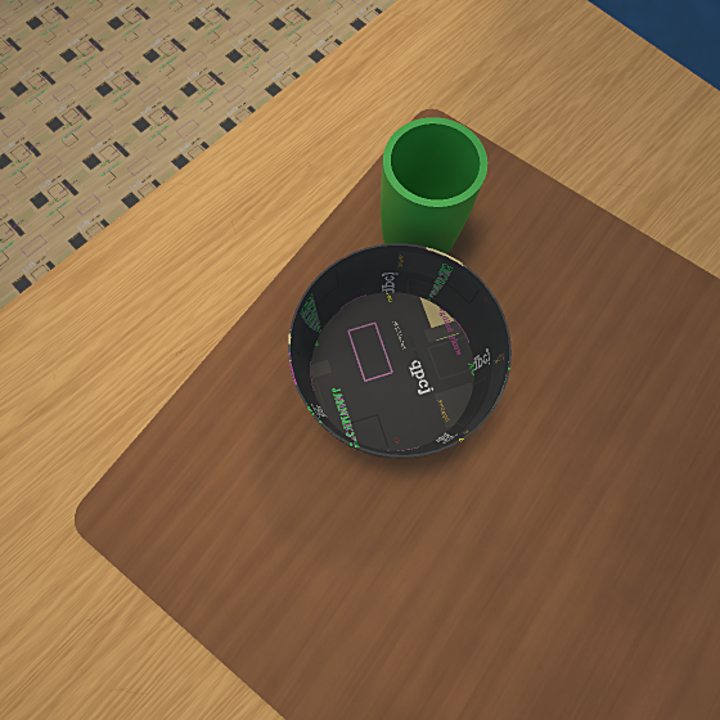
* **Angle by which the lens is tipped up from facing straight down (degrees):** 15
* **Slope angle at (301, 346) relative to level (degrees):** 83
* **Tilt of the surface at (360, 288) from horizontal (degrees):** 77
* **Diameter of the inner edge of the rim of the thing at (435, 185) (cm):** 5.7
